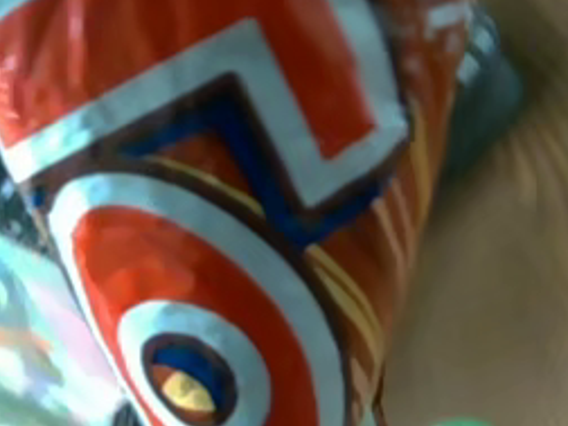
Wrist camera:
(1) Find the depth of the point at (80, 341).
Solution: It's about 45.7 in away.
(2) The point at (503, 158) — depth?
Solution: Close to 19.3 in.
(3) Is the point at (478, 194) at a shallower depth than the point at (379, 68)? Write 1 for yes and 0 for no.
Solution: 0
(4) Taking 12 in as the threshold, is the point at (528, 190) beyond it from the camera? Write 1 for yes and 0 for no.
Solution: 1
(5) Straight-line distance, the point at (3, 359) to the point at (246, 91)?
Solution: My estimate is 48.8 in.
